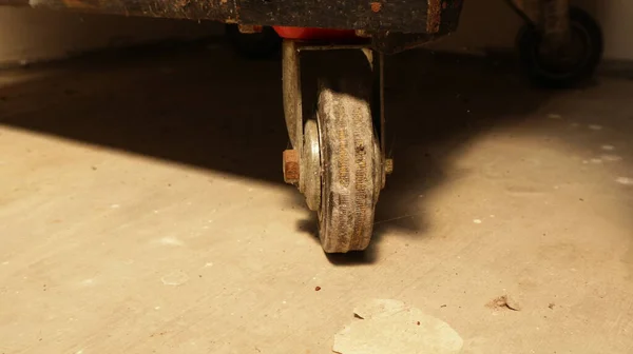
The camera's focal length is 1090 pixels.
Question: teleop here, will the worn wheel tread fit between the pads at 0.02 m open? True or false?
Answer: False

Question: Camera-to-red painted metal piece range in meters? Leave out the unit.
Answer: 0.846

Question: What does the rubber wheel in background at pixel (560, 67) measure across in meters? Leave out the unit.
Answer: 0.107

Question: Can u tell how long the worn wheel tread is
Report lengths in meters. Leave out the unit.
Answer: 0.133

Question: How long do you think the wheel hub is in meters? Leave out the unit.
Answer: 0.070

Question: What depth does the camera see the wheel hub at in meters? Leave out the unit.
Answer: 0.836

